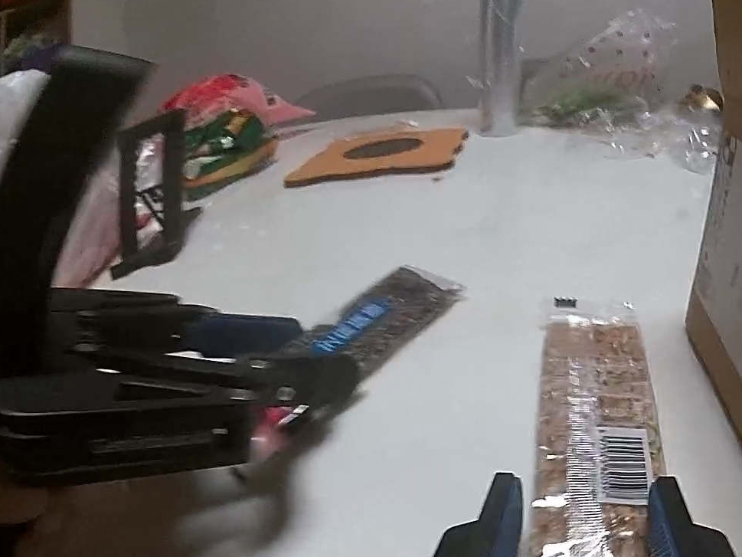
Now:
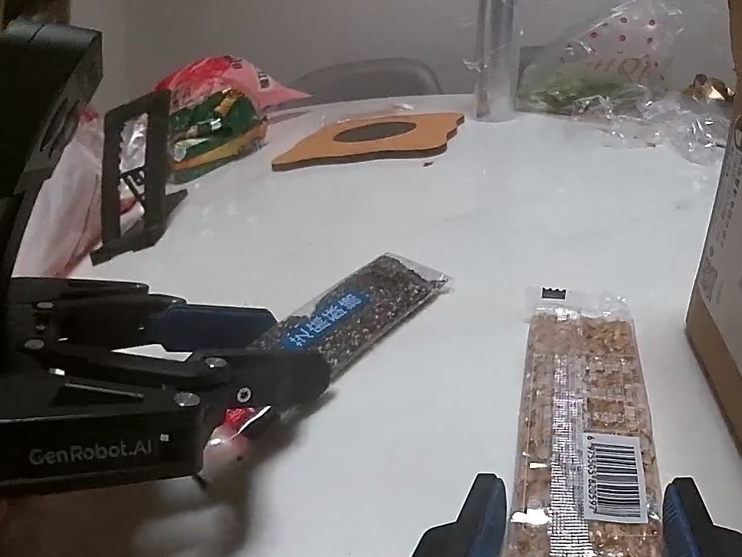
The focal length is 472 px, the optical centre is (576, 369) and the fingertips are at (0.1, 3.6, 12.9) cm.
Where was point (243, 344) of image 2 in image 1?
[272, 350]
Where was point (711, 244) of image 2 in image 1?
[706, 249]
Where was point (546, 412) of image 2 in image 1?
[561, 410]
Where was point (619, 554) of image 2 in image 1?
[630, 533]
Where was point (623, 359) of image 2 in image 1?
[631, 360]
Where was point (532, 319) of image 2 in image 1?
[546, 327]
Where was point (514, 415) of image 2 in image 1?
[532, 414]
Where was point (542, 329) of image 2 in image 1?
[556, 336]
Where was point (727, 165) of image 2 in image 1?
[717, 177]
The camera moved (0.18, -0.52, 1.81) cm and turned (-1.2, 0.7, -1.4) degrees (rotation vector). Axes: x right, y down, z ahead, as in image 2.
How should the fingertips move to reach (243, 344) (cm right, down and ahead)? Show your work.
Match in image 1: (272, 350)
Lens distortion: too large to triangulate
Estimated depth ≈ 16.1 cm
Right of the camera ≈ -13.9 cm
Down from the camera ≈ -1.1 cm
From the fingertips = (right, down, depth) − fingertips = (-13.9, -1.1, 16.1) − (0.1, 3.6, 12.9) = (-14.0, -4.7, 3.2) cm
Between the fingers? no
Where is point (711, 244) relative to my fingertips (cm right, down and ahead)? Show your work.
Match in image 1: (706, 249)
Lens distortion: small
Without the rotation = (706, 249) rotated by (1.2, -0.7, 1.4) degrees = (704, 242)
Parallax in x = 704 − 711 = -7 px, too small to triangulate
Estimated depth ≈ 17.1 cm
Right of the camera ≈ 5.2 cm
Down from the camera ≈ -4.8 cm
From the fingertips = (right, down, depth) − fingertips = (5.2, -4.8, 17.1) − (0.1, 3.6, 12.9) = (5.1, -8.4, 4.2) cm
Between the fingers? no
